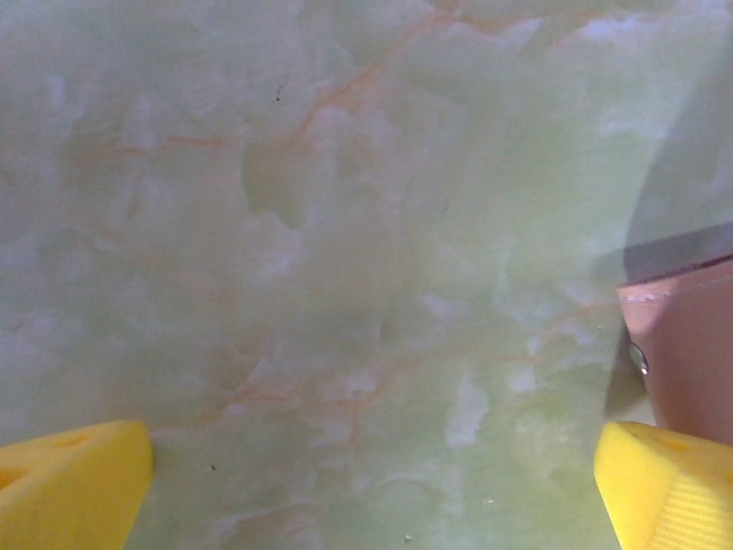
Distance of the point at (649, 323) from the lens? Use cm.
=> 9cm.
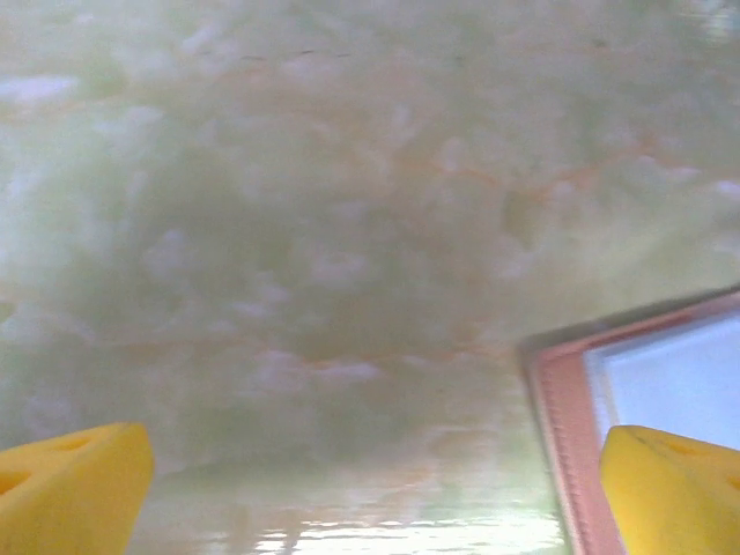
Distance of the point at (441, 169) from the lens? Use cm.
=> 15cm.
